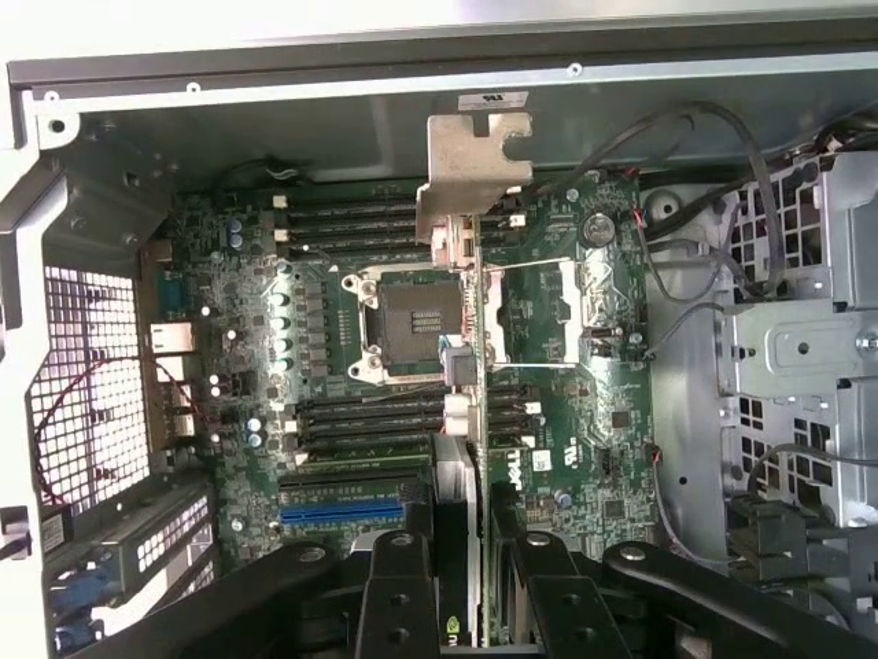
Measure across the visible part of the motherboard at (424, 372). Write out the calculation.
Real size ≈ 29.0 cm
Opposite edges: (185, 382), (646, 363)
Size in the image = √((646 − 185)² + (382 − 363)²) = 461 px
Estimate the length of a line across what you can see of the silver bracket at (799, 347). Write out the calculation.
Real size ≈ 4.8 cm
Opposite edges: (799, 301), (799, 394)
Size in the image = 394 − 301 = 93 px
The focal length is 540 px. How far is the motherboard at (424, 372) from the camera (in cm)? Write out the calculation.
Distance from the camera = focal length × real size ÷ size in the image = 540 × 29.0 ÷ 461 = 34.0 cm
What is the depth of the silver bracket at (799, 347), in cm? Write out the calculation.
Distance from the camera = focal length × real size ÷ size in the image = 540 × 4.8 ÷ 93 = 27.9 cm
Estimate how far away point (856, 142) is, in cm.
28.6
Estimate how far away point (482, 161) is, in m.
0.123
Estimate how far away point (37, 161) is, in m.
0.193
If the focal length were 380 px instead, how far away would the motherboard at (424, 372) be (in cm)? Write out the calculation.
Distance from the camera = focal length × real size ÷ size in the image = 380 × 29.0 ÷ 461 = 23.9 cm
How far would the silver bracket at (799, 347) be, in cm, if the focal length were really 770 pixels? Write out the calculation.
Distance from the camera = focal length × real size ÷ size in the image = 770 × 4.8 ÷ 93 = 39.7 cm
